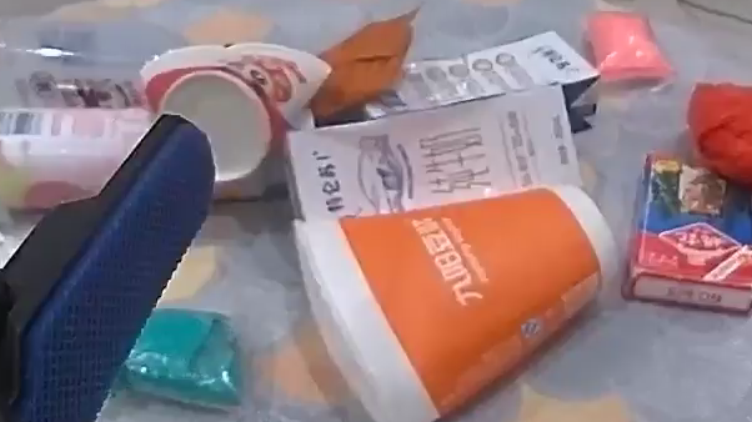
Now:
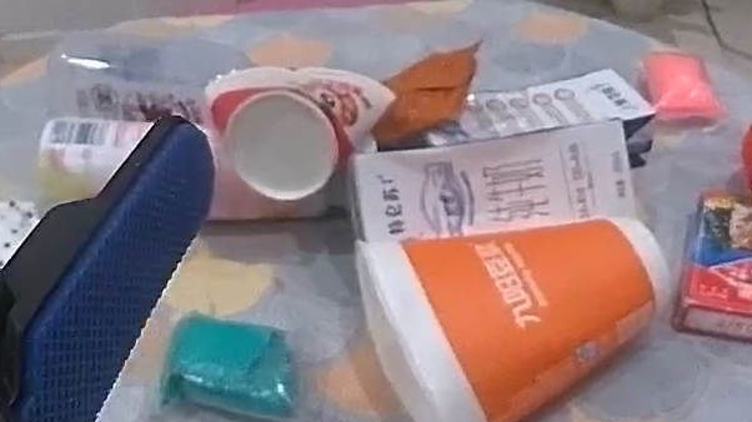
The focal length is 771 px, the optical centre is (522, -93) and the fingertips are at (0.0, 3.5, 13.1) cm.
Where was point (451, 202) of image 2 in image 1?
[389, 177]
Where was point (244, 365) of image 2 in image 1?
[187, 353]
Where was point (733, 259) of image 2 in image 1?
[683, 223]
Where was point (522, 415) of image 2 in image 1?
[470, 395]
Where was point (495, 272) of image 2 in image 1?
[433, 248]
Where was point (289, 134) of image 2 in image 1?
[218, 113]
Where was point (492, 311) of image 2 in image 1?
[433, 289]
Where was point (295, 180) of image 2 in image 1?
[230, 161]
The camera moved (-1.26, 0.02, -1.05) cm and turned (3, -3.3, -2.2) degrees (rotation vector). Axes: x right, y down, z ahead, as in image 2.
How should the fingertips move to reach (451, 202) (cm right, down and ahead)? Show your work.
Match in image 1: (389, 177)
Lens distortion: too large to triangulate
Depth by eye ≈ 32.3 cm
Right of the camera ≈ -3.1 cm
Down from the camera ≈ 13.1 cm
From the fingertips = (right, down, depth) - fingertips = (-3.1, 13.1, 32.3) - (0.0, 3.5, 13.1) = (-3.1, 9.6, 19.2) cm
Between the fingers? no
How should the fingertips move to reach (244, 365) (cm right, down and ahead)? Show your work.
Match in image 1: (187, 353)
Lens distortion: too large to triangulate
Depth by eye ≈ 23.6 cm
Right of the camera ≈ -10.3 cm
Down from the camera ≈ 17.0 cm
From the fingertips = (right, down, depth) - fingertips = (-10.3, 17.0, 23.6) - (0.0, 3.5, 13.1) = (-10.3, 13.5, 10.5) cm
Between the fingers? no
